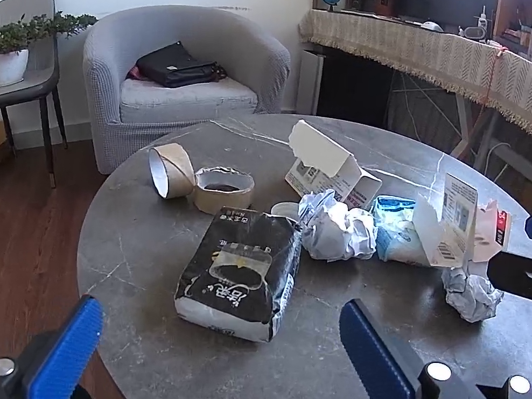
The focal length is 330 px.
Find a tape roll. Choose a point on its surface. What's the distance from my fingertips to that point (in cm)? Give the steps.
Where the fingertips would meet: pixel (217, 296), depth ≈ 13.1 cm
Tape roll: pixel (173, 177), depth ≈ 24.6 cm
Forward = object depth − fingertip depth = 24.6 − 13.1 = 11.5 cm
Right of the fingertips ≈ -3.3 cm
Down from the fingertips ≈ -5.9 cm
Distance = √(forward² + right² + down²) = √(11.5² + (-3.3)² + (-5.9)²) = 13.3 cm
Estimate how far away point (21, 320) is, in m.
0.725
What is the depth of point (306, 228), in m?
0.213
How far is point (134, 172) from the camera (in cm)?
30.9
